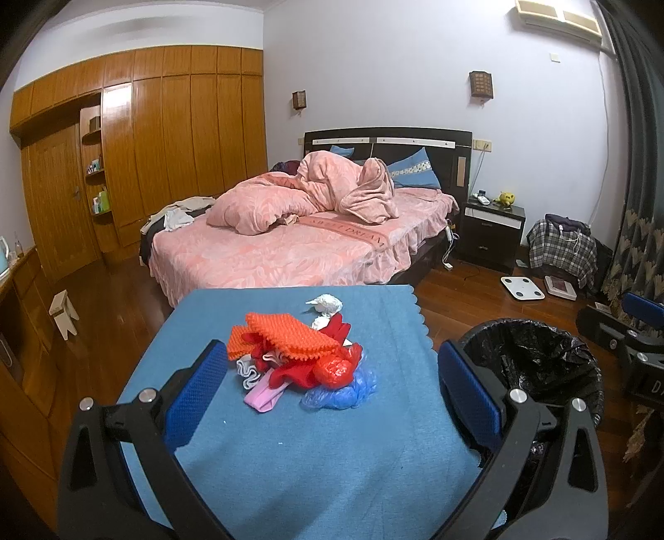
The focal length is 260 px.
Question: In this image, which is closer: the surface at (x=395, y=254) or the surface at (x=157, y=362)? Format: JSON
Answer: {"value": "surface at (x=157, y=362)"}

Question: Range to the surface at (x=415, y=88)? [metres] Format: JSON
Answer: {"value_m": 1.85}

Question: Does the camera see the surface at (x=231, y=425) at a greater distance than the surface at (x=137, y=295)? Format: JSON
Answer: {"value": false}

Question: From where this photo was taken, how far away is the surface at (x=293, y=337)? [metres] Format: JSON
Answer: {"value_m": 0.37}

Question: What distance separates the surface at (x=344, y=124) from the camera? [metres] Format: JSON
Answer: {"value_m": 2.49}

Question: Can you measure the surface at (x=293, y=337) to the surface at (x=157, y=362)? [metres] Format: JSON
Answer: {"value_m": 0.31}

